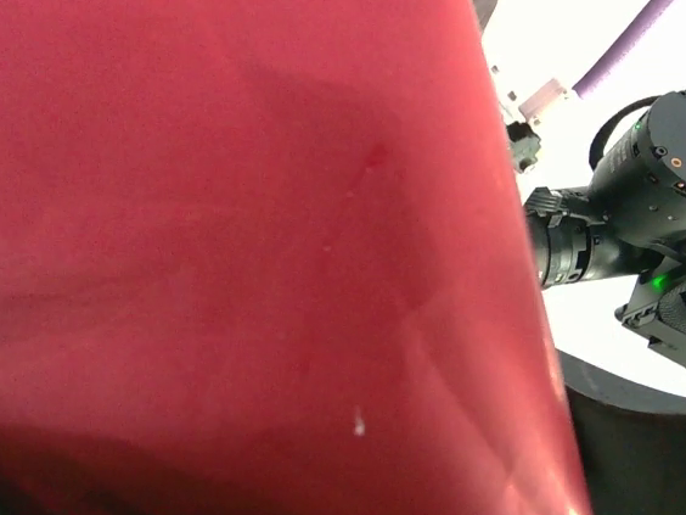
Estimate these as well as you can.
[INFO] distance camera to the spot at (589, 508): 6.9 centimetres
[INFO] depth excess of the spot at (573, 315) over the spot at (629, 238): 59.2 centimetres
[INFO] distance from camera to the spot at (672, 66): 66.9 centimetres
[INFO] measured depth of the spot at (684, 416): 4.8 centimetres
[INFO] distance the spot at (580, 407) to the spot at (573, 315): 85.6 centimetres
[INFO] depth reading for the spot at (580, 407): 6.9 centimetres
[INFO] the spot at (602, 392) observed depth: 7.3 centimetres
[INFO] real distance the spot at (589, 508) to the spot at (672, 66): 80.7 centimetres
